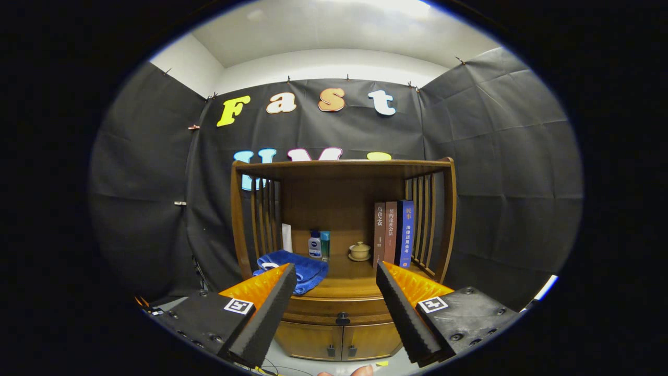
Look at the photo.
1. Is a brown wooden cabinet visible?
Yes.
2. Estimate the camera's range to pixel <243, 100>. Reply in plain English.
About 1.054 m.
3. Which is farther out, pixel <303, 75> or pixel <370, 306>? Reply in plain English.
pixel <303, 75>
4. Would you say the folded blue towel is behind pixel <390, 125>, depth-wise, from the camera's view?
No.
